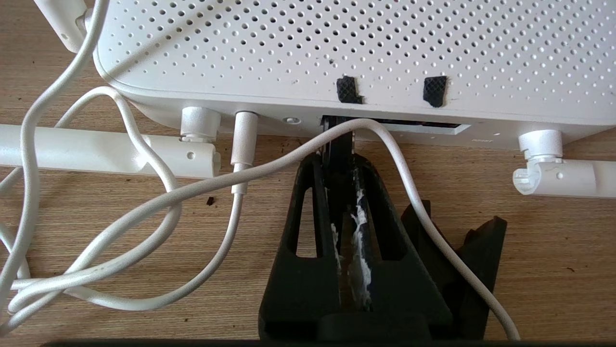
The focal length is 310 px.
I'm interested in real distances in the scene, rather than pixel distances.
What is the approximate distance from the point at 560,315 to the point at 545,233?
0.03 metres

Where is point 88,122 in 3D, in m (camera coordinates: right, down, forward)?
(-0.099, -0.025, 0.139)

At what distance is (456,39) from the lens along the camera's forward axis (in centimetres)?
11.5

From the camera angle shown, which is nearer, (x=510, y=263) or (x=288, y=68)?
(x=288, y=68)

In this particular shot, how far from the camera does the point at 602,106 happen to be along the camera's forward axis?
114 mm

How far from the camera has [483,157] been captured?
0.15 meters

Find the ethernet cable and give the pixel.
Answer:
(340, 145)

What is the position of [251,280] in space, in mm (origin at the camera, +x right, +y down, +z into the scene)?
(-22, 40, 121)

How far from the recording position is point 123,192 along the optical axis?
13.0 centimetres

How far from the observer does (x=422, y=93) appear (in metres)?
0.11

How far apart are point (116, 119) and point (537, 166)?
6.99 inches

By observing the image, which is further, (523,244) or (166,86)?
(523,244)

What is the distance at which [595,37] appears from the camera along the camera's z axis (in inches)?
4.62

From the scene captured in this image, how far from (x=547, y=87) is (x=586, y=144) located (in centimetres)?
5.8

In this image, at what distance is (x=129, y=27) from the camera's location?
0.11 meters

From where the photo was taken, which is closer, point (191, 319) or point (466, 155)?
point (191, 319)

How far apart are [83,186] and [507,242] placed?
0.18 m

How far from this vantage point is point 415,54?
113 mm
